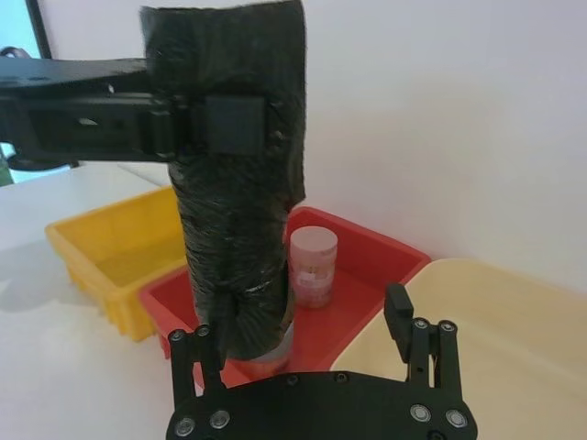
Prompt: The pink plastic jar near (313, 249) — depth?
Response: Around 360 mm

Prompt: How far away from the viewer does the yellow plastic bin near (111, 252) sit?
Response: Around 469 mm

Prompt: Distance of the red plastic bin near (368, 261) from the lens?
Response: Around 422 mm

